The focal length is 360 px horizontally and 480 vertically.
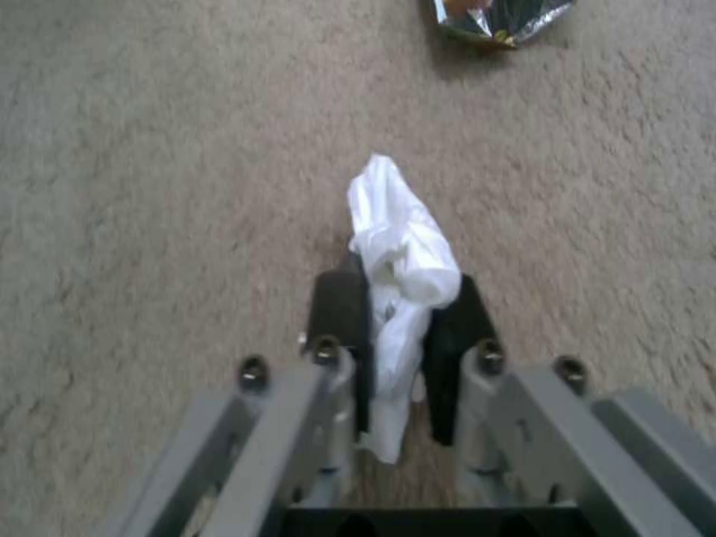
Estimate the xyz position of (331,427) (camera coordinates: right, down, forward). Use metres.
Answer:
(-0.006, 0.027, 0.082)

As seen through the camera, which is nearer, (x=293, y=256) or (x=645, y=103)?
(x=293, y=256)

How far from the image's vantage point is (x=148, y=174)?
0.447 ft

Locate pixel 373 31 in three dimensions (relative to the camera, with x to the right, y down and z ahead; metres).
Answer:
(0.006, -0.081, 0.166)

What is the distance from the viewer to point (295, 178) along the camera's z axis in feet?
0.460

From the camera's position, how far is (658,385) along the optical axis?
0.122 metres

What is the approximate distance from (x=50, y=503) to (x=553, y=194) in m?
0.185

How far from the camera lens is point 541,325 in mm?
128

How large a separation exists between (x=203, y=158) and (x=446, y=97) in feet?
0.337

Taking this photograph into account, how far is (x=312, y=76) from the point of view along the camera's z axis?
0.156m

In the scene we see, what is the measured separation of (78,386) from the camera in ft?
0.365

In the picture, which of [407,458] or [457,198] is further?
[457,198]

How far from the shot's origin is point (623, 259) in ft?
0.450

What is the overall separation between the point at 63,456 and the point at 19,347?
3.2cm

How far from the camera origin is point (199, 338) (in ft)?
0.391

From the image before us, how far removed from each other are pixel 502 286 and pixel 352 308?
0.212 ft

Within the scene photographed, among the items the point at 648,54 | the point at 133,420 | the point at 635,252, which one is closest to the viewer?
the point at 133,420
